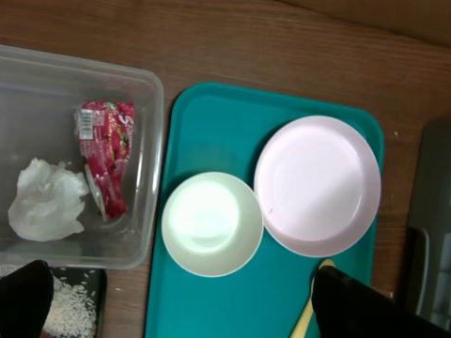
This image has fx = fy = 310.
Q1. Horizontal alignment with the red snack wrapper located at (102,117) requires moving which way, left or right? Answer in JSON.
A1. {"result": "left"}

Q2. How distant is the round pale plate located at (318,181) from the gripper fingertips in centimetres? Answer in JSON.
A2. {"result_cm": 38.0}

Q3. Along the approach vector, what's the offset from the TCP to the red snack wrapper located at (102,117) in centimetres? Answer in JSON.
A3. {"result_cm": 27.1}

